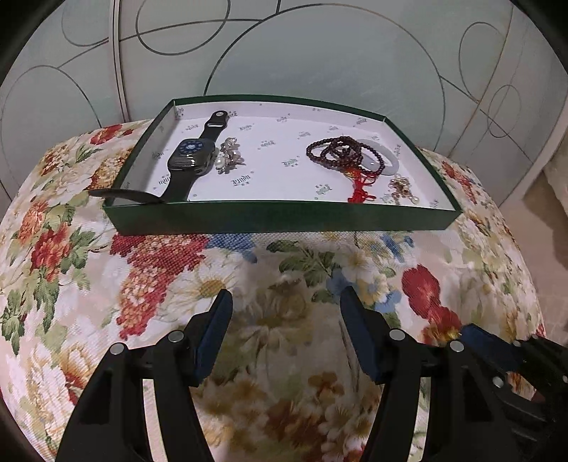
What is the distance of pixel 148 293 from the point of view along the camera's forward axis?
120 mm

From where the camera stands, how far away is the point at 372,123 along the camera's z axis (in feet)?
0.982

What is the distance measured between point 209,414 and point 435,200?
29.8cm

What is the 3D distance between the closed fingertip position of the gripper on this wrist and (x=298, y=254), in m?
0.036

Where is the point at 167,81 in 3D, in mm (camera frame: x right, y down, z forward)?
(-192, -252, 242)

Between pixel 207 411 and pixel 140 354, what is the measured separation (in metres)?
0.056

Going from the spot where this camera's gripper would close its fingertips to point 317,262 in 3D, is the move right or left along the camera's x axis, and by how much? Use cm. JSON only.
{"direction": "right", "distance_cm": 2.3}

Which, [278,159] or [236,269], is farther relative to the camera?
[278,159]

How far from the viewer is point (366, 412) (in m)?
0.097

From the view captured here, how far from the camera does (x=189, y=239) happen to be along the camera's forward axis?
0.149 meters

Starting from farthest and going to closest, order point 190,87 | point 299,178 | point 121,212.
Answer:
point 190,87, point 299,178, point 121,212

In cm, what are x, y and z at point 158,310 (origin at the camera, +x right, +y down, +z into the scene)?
(-8.1, 4.6, 11.6)

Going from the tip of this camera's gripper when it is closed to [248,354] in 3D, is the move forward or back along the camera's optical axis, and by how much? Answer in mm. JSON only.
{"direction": "back", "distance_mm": 18}

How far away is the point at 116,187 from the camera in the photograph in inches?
4.98

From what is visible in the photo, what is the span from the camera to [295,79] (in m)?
0.278

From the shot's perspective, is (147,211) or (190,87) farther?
(190,87)

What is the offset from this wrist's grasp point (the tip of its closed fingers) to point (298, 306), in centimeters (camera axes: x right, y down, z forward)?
(0.8, 0.9, 0.4)

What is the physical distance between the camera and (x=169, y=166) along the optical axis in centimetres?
17.3

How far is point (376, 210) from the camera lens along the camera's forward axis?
0.156m

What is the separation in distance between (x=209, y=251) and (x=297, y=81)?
0.299 meters

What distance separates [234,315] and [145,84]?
1.238ft

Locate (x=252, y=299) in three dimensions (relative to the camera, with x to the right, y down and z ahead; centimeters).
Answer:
(-2.1, 3.9, 13.3)

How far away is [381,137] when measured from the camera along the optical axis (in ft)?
1.007

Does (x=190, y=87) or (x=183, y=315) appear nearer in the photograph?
(x=183, y=315)

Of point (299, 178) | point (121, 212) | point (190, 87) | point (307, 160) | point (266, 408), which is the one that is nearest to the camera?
point (266, 408)

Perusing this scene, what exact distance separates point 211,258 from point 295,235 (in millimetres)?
66

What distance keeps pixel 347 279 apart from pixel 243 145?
0.180m
